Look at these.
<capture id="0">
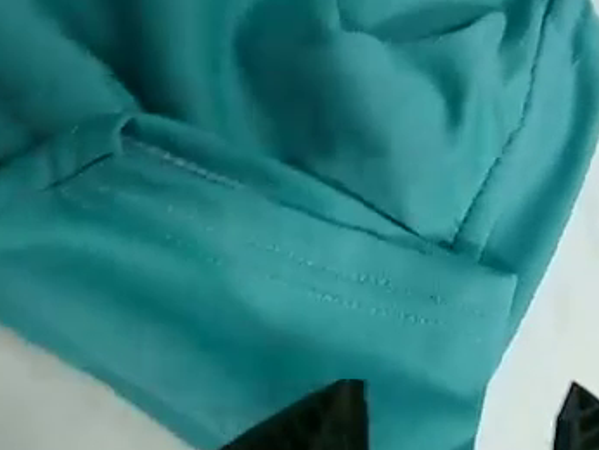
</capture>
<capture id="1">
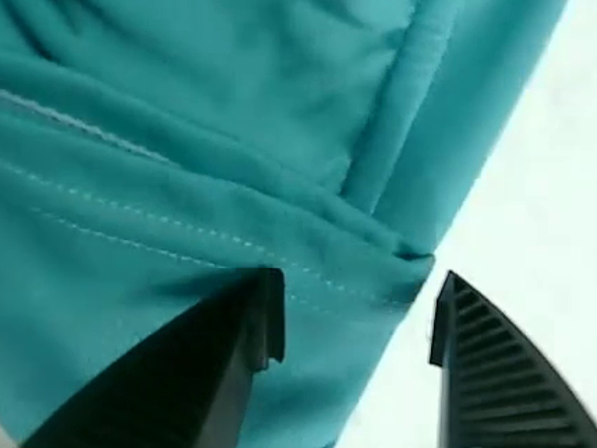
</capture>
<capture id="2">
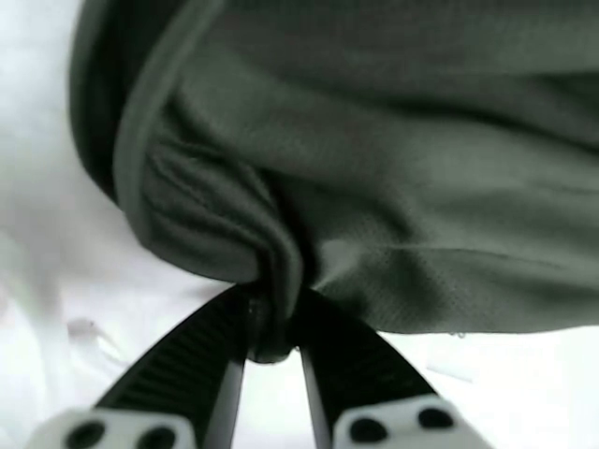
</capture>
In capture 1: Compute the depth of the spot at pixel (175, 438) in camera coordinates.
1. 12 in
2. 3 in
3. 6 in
2
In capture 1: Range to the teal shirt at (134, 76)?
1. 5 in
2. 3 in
1
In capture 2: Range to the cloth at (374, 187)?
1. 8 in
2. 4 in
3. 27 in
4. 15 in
2
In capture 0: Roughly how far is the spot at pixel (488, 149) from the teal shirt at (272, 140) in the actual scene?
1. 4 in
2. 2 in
2
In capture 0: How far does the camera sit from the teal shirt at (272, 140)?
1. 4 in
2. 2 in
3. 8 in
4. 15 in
3
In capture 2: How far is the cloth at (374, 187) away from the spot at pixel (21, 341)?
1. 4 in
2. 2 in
1
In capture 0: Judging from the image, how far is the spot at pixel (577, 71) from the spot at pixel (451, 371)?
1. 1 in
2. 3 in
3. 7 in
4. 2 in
2
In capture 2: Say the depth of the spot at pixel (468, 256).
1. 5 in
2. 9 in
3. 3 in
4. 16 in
1
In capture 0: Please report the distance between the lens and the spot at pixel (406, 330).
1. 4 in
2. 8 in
2
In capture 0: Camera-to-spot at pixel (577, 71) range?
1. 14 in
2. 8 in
2
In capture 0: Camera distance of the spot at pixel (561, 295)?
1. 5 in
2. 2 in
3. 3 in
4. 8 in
4
